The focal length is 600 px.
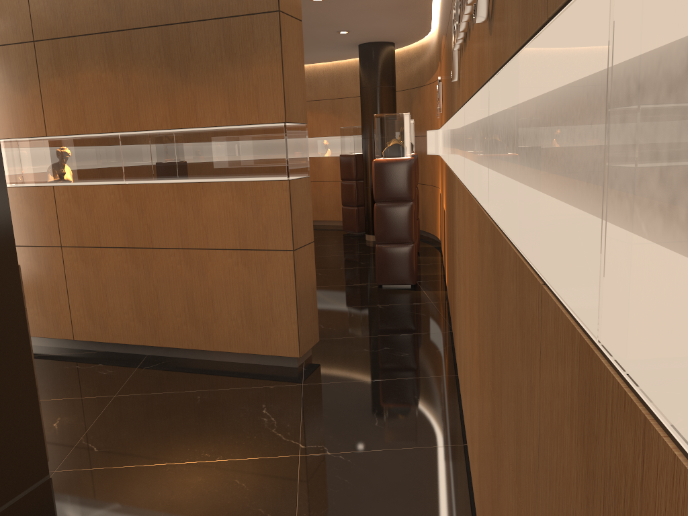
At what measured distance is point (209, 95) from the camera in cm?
435

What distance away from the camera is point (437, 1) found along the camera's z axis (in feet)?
24.0

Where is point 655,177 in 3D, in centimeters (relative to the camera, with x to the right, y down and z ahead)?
(26, -7, 49)

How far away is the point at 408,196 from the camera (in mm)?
6780

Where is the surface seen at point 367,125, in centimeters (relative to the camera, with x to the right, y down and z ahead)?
(39, -225, 1008)

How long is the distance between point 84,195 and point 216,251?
127 centimetres

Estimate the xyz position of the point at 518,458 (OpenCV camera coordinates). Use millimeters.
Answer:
(371, 427, 1269)

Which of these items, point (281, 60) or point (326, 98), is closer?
point (281, 60)

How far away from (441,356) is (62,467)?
2761 mm

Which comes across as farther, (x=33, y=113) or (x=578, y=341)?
(x=33, y=113)

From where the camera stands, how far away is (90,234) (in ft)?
16.2

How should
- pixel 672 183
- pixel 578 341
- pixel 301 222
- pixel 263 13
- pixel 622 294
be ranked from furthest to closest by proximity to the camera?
1. pixel 301 222
2. pixel 263 13
3. pixel 578 341
4. pixel 622 294
5. pixel 672 183

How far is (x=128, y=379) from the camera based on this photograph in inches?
178

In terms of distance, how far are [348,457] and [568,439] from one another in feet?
8.59

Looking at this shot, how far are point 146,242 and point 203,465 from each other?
84.8 inches

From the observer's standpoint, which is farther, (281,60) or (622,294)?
(281,60)

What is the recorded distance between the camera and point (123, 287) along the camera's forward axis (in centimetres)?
494

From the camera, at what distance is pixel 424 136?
10266mm

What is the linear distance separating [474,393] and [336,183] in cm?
1016

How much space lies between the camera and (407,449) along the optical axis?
332 centimetres

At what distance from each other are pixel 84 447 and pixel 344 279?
444cm

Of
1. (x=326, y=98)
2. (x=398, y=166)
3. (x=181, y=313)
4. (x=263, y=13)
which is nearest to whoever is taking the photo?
(x=263, y=13)

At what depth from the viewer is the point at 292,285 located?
4.44m
